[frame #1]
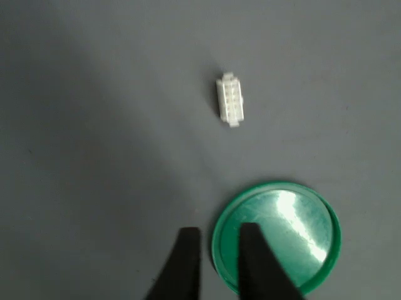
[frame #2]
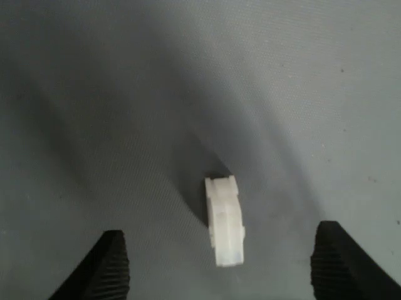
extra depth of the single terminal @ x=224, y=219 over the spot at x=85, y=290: 42 mm
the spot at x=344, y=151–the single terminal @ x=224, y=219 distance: 55 mm
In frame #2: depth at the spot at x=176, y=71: 134 mm
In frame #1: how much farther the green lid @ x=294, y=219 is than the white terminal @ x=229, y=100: 37 mm
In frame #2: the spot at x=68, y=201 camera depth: 150 mm
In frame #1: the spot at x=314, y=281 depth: 261 mm
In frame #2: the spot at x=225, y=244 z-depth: 134 mm
